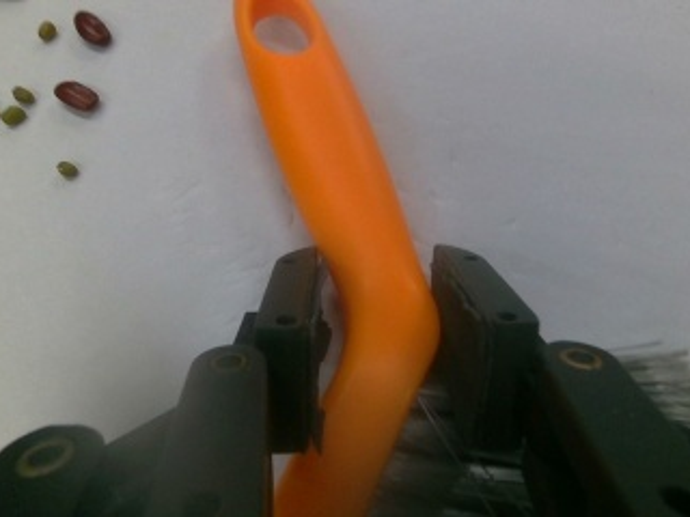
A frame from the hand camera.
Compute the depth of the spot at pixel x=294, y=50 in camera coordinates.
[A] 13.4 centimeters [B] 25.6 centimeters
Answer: [A]
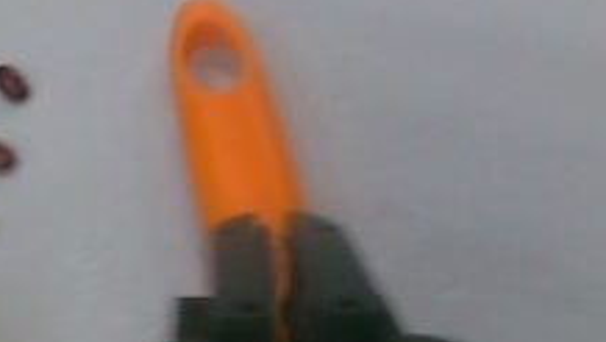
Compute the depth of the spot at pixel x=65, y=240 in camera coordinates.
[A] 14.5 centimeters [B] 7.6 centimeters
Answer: [A]
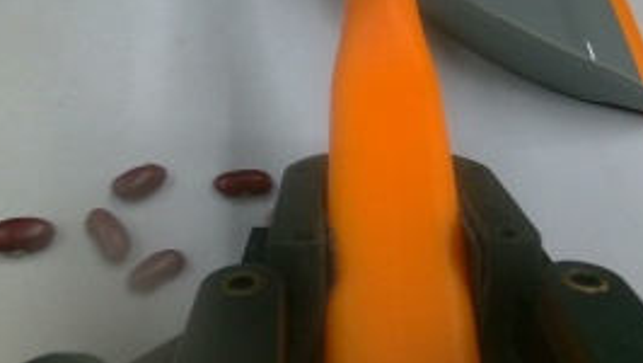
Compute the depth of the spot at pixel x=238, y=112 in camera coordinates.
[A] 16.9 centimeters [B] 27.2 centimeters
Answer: [A]
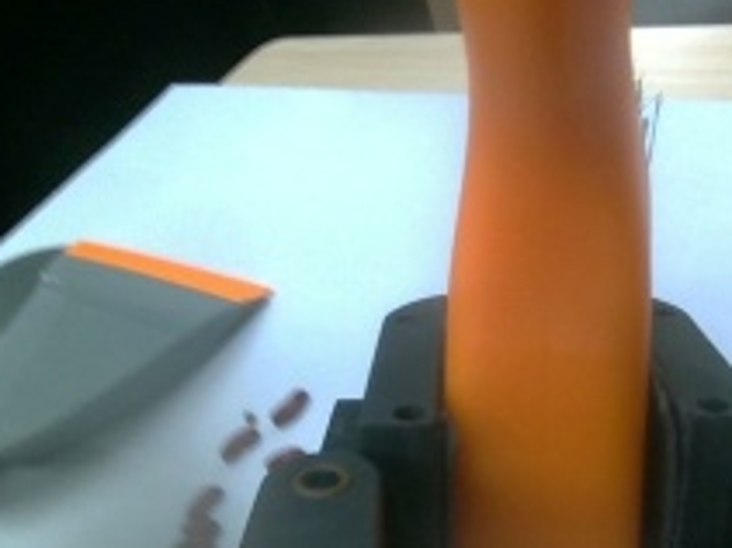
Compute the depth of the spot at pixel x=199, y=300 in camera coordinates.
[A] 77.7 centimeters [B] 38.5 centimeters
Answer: [B]
